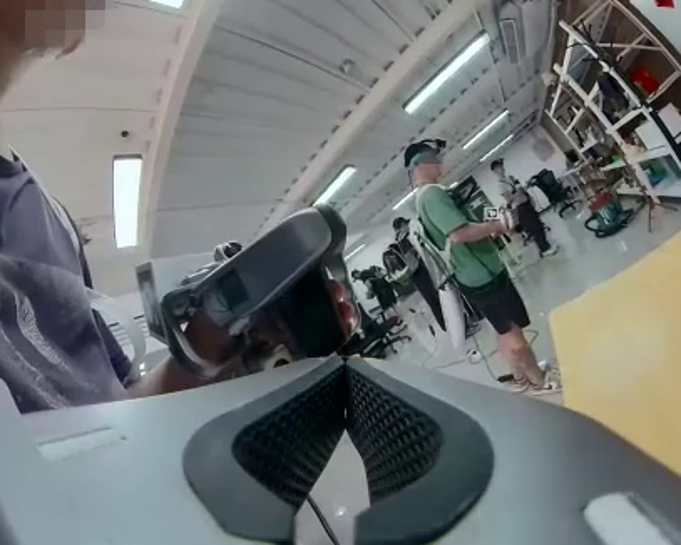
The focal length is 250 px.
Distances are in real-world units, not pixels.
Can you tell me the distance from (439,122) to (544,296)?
3.214m

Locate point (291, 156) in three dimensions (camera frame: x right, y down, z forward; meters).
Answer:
(-0.598, -1.394, 2.826)

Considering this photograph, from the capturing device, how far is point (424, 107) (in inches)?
123.80

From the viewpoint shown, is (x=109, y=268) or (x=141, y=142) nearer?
(x=141, y=142)

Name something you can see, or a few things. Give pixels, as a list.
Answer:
- table (650, 371)

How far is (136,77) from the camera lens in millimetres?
1083

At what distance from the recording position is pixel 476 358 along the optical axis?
224.7 centimetres

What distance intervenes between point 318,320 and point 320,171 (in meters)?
3.246

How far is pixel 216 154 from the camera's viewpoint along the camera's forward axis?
2187 millimetres

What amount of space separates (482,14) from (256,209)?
393.2cm

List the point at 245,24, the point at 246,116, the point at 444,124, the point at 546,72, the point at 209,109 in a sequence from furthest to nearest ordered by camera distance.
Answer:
the point at 444,124
the point at 546,72
the point at 246,116
the point at 209,109
the point at 245,24

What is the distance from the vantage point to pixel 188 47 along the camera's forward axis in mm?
972

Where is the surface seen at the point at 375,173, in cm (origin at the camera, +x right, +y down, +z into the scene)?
(66.3, -185.5, 447.5)

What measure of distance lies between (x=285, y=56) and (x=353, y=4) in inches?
27.04

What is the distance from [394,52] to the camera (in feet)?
6.351

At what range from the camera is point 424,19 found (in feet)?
5.342

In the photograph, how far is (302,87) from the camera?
6.310 feet

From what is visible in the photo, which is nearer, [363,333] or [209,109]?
[209,109]
